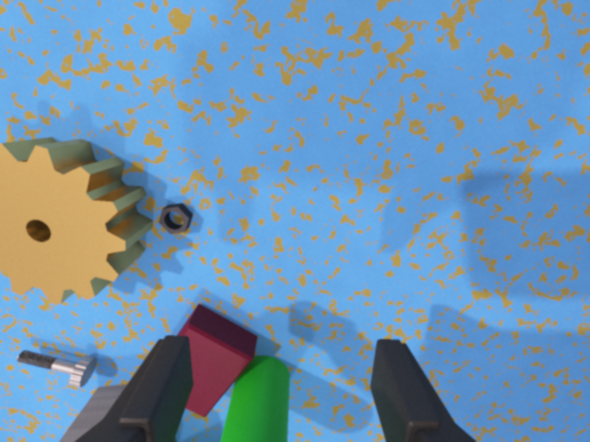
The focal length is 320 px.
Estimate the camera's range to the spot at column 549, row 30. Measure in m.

0.094 meters.

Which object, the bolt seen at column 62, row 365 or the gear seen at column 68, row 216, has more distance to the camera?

The bolt.

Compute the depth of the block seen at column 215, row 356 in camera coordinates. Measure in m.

0.120 meters.

